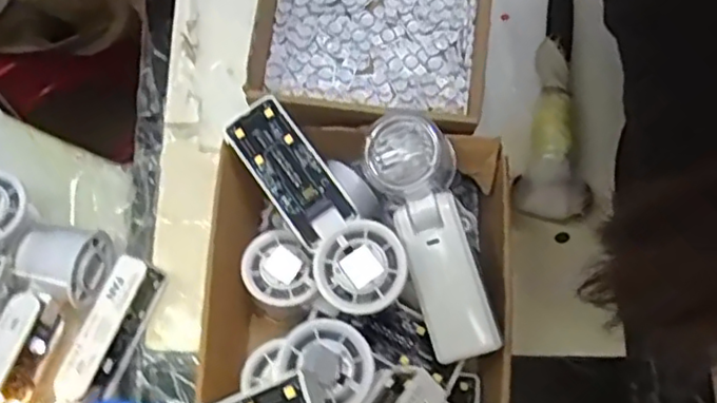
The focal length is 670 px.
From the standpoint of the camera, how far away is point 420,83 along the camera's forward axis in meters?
0.556

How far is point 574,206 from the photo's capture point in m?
0.519

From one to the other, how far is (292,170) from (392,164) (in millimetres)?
68

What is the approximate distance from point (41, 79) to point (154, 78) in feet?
1.677

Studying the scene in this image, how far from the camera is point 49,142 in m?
0.559

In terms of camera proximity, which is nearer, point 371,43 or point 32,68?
point 371,43

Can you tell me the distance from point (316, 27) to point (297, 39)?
0.020m

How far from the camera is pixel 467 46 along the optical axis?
563 millimetres

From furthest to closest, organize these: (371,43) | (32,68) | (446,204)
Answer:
1. (32,68)
2. (371,43)
3. (446,204)

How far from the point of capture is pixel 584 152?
1.775ft

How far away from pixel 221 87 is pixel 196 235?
0.128 metres

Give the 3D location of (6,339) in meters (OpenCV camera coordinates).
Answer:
(-0.239, 0.094, 0.455)

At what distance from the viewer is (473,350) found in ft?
1.416

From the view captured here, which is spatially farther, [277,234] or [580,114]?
[580,114]

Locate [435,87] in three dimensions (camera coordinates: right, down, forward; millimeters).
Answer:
(64, -95, 554)

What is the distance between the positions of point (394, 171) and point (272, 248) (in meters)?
0.104

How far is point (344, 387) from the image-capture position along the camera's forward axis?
0.405 metres

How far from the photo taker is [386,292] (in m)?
0.416

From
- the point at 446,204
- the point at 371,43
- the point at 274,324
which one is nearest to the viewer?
the point at 446,204

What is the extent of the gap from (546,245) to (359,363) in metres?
0.213

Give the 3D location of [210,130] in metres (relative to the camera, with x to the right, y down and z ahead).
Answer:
(-0.123, -0.059, 0.556)

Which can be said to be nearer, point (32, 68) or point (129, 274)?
point (129, 274)

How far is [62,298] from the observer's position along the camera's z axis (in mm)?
495
